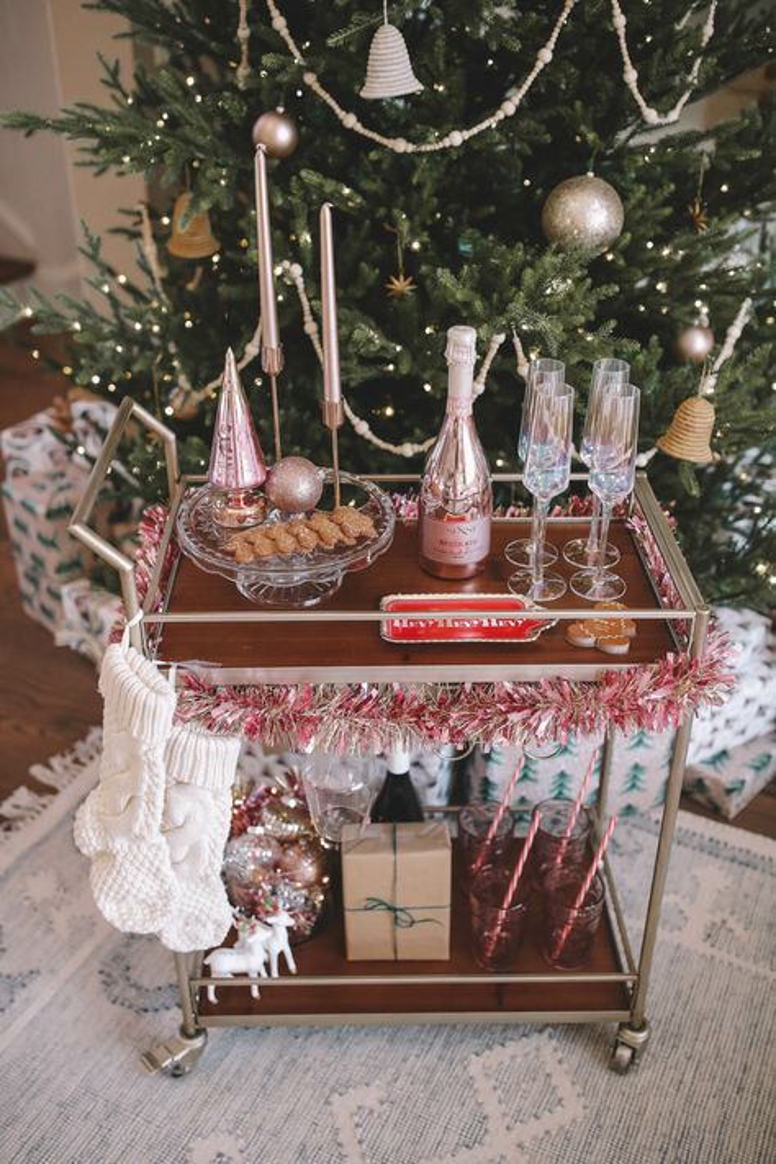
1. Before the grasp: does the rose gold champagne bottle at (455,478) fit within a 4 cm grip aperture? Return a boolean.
False
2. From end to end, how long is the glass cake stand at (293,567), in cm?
25.2
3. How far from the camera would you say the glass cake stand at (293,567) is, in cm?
200.8
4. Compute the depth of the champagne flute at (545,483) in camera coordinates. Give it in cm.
205.2
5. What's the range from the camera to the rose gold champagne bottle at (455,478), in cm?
203.6
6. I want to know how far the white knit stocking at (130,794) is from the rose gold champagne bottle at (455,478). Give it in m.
0.537
